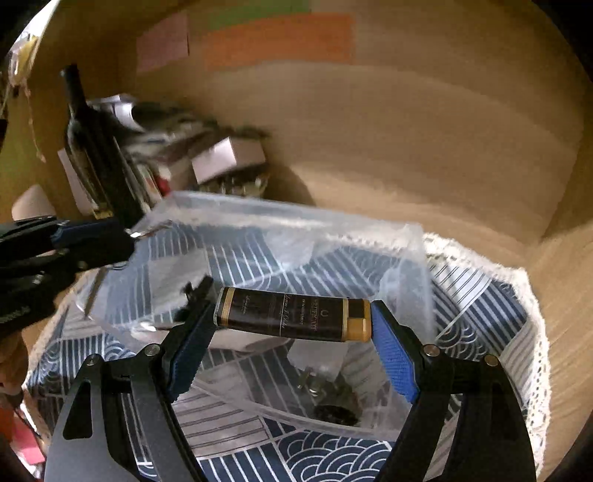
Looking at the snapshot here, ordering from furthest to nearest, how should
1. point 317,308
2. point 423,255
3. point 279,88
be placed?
point 279,88
point 423,255
point 317,308

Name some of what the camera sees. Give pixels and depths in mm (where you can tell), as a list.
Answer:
- clear plastic bin [408, 245]
- dark gold-capped tube [293, 313]: 109 mm

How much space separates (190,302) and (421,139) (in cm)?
29.7

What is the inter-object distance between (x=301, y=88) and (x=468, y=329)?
12.66 inches

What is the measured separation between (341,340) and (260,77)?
0.29 meters

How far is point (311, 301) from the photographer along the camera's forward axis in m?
0.11

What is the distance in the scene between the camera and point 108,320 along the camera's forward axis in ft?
0.61

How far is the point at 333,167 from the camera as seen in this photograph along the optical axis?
0.28m

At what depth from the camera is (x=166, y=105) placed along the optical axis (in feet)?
0.84

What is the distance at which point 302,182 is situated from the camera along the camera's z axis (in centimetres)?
31.4

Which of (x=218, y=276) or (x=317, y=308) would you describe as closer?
(x=317, y=308)

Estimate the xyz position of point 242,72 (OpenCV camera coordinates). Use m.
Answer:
(-0.064, -0.226, 0.230)

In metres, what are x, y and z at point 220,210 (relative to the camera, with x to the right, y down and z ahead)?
(-0.080, -0.040, 0.247)

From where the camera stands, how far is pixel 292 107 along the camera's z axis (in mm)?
245

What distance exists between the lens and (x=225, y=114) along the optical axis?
283mm

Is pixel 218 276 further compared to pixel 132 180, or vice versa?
pixel 132 180

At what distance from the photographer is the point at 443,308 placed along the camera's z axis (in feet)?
0.63

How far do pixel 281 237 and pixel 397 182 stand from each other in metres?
0.16
